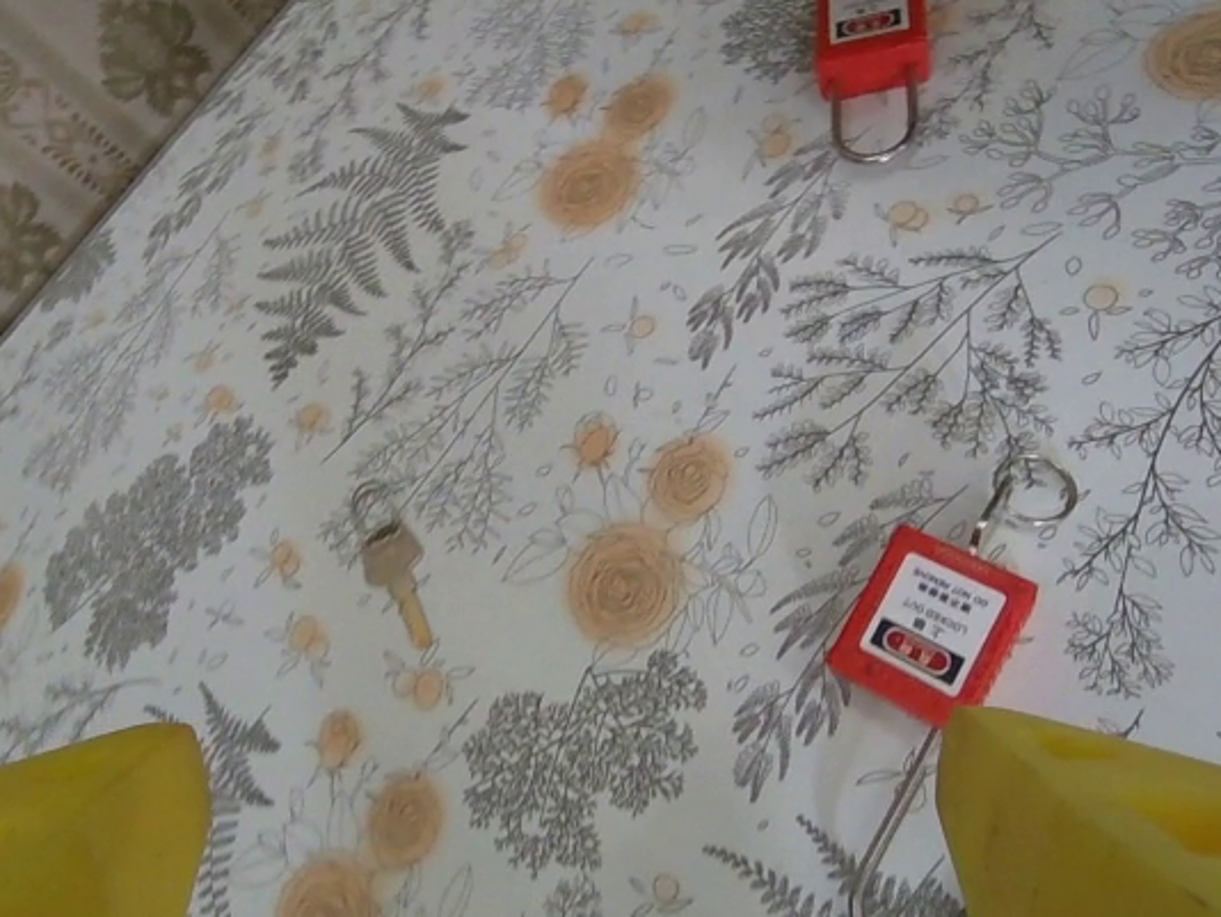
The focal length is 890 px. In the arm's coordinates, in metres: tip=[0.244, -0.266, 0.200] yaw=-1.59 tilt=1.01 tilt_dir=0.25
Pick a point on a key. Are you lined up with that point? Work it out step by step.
Key: pixel (392, 561)
Going straight down, the gripper lands at: (819, 856)
Offset right in the image ≈ -0.140 m
Offset up in the image ≈ 0.104 m
Image right, in the arm's axes = (cos(yaw), sin(yaw)) = (cos(-1.59), sin(-1.59)) = (-0.019, -1.000)
Image up, in the arm's axes = (-sin(yaw), cos(yaw)) = (1.000, -0.019)
Move = offset right × image right + offset up × image up = -0.140 × (-0.019, -1.000) + 0.104 × (1.000, -0.019) = (0.107, 0.138) m
New position = tip + move = (0.244, -0.266) + (0.107, 0.138) = (0.351, -0.128) m
Length of the move = √(0.107² + 0.138²) = 0.175 m
Lined up (within 0.02 m)? 0.175 ≥ 0.02, so no
